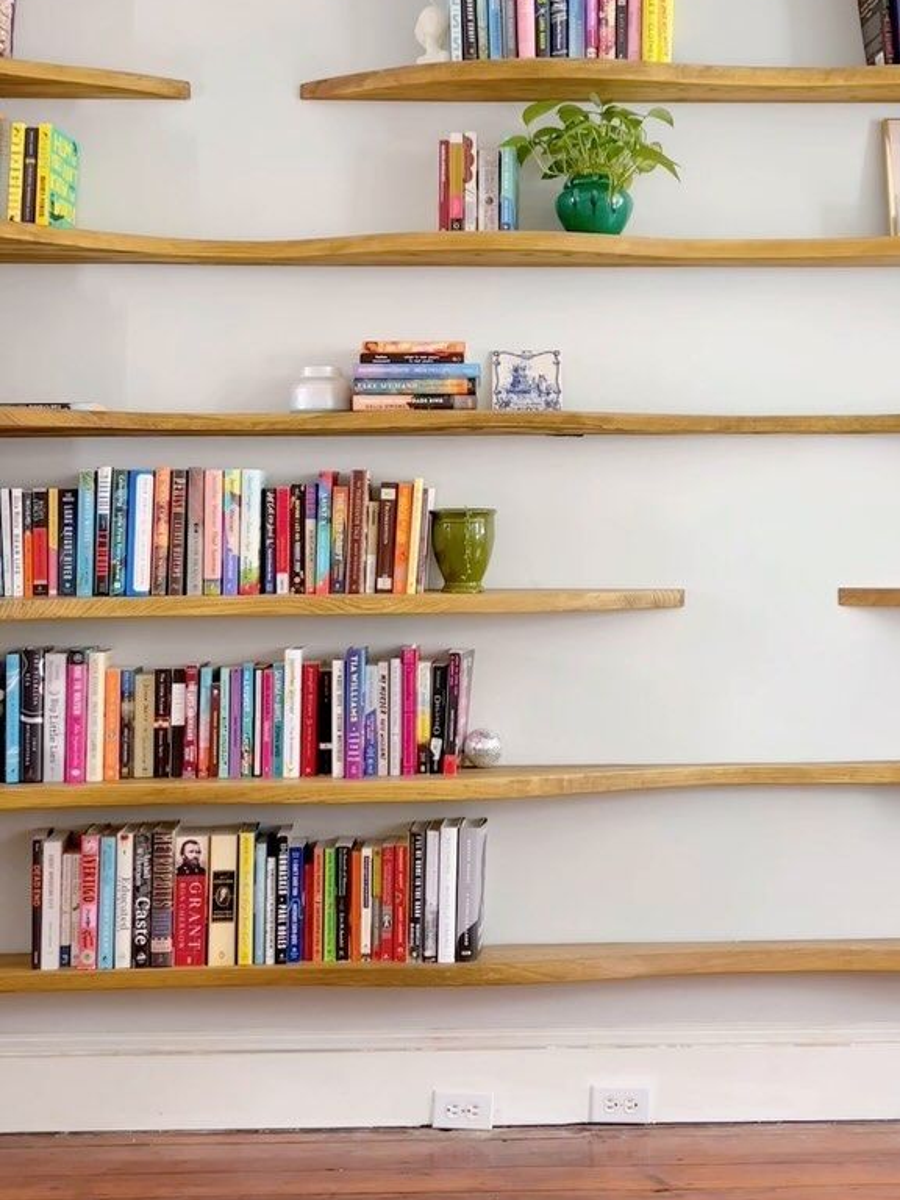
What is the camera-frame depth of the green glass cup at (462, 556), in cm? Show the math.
Edges: (462, 507), (462, 594)
Real size parallel to the image plane ~ 16.4 cm
Apparent size = 594 - 507 = 87 px
Focal length ~ 1500 px
Distance = focal length * real size / apparent size = 1500 * 16.4 / 87 = 282.8 cm
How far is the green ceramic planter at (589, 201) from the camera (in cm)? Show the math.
Edges: (554, 205), (633, 205)
Real size parallel to the image plane ~ 15.2 cm
Apparent size = 633 - 554 = 79 px
Distance = focal length * real size / apparent size = 1500 * 15.2 / 79 = 288.6 cm
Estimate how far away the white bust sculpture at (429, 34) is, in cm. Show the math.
Edges: (431, 4), (432, 63)
Real size parallel to the image plane ~ 11.8 cm
Apparent size = sqrt((432 - 431)**2 + (63 - 4)**2) = 59 px
Distance = focal length * real size / apparent size = 1500 * 11.8 / 59 = 300.0 cm
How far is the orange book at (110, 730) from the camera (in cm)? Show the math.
Edges: (112, 665), (110, 782)
Real size parallel to the image plane ~ 21.9 cm
Apparent size = sqrt((112 - 110)**2 + (782 - 665)**2) = 117 px
Distance = focal length * real size / apparent size = 1500 * 21.9 / 117 = 280.8 cm
